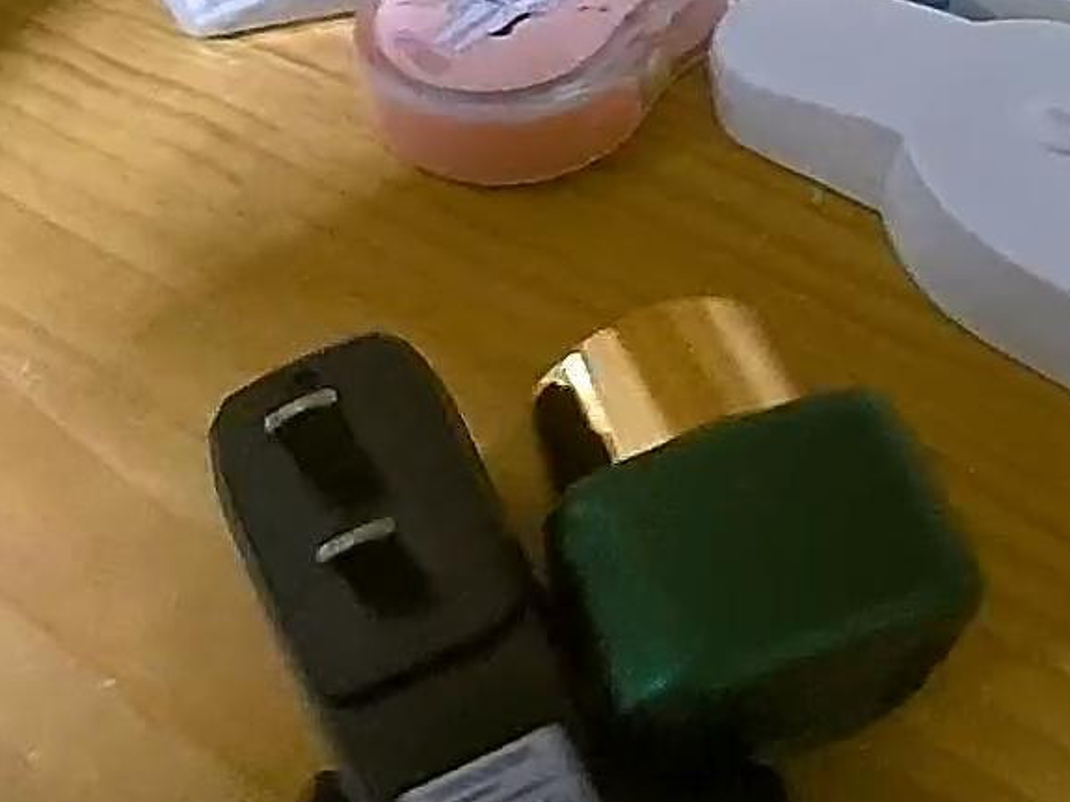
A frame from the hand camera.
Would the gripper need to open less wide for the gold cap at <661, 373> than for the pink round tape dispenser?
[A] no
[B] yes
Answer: B
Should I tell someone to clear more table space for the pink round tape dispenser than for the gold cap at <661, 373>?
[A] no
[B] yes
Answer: B
